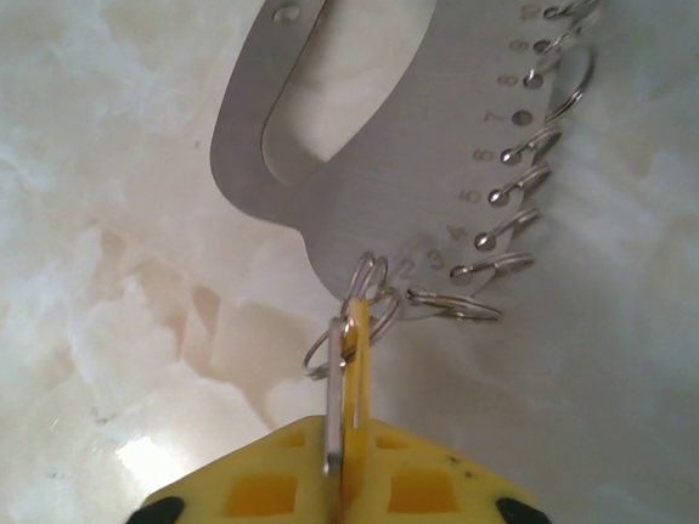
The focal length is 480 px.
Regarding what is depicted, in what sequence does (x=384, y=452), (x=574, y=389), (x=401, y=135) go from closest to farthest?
(x=384, y=452)
(x=574, y=389)
(x=401, y=135)

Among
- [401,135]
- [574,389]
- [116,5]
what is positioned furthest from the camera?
[116,5]

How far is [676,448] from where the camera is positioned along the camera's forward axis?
104 millimetres

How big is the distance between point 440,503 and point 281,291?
71mm

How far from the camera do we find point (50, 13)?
165 millimetres

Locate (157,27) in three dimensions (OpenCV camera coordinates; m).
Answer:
(-0.063, -0.077, 0.154)

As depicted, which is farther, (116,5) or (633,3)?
(116,5)

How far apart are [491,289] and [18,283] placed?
0.14 m

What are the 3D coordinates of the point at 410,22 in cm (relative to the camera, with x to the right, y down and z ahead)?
(1.7, -6.8, 13.7)

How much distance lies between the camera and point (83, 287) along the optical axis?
14.0 centimetres

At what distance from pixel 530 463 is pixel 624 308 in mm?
42

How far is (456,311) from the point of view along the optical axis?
0.12m

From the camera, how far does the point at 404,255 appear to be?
0.406 ft

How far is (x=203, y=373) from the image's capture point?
128 mm

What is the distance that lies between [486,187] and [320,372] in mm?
64

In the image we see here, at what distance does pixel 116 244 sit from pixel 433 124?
9.8cm

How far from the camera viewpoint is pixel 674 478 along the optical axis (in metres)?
0.10

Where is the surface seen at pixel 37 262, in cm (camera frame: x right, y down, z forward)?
(-9.7, 0.0, 14.5)

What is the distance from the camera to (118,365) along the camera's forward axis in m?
0.13

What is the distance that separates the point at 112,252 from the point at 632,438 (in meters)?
0.14

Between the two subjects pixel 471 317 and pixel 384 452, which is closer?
pixel 384 452

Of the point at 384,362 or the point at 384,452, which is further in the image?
the point at 384,362

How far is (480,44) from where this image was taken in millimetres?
131
